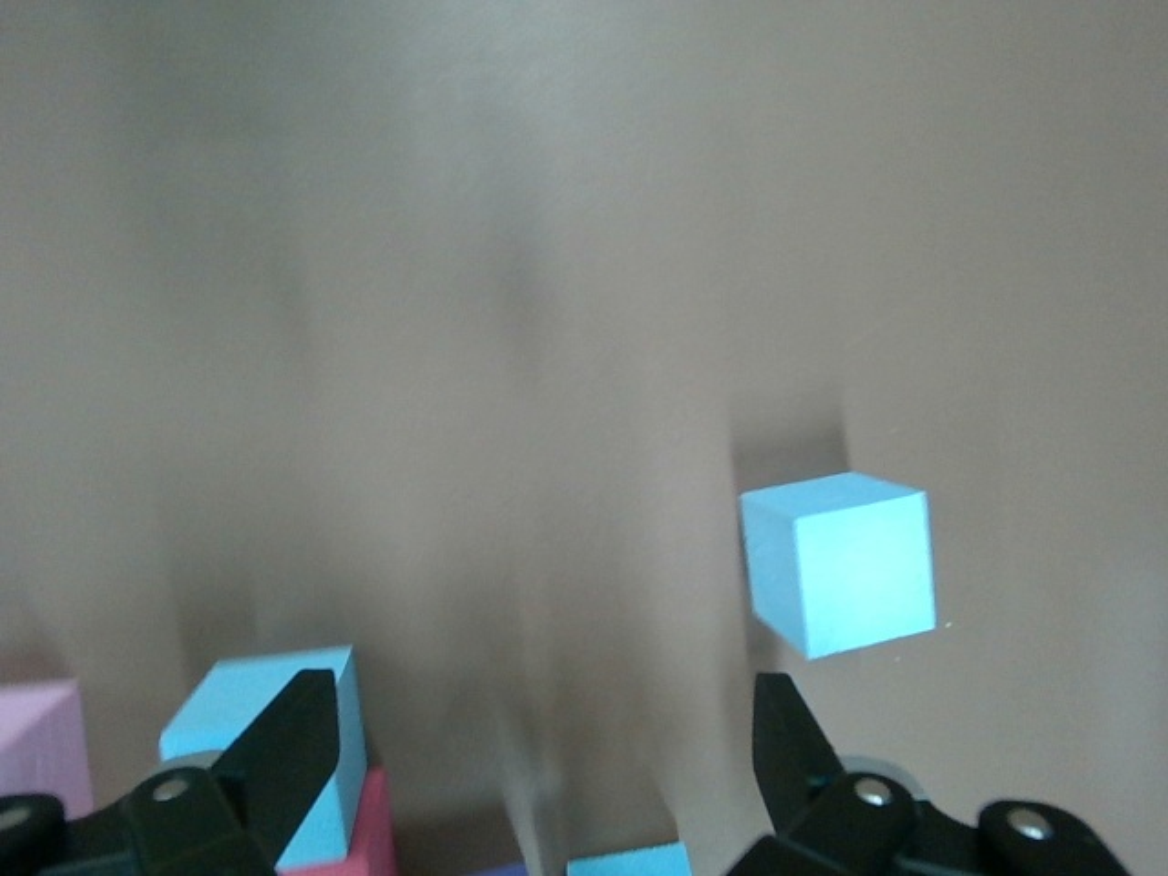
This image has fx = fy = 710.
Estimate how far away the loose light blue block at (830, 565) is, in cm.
31.9
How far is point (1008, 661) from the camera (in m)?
0.38
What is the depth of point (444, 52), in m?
0.30
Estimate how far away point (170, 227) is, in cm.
28.6
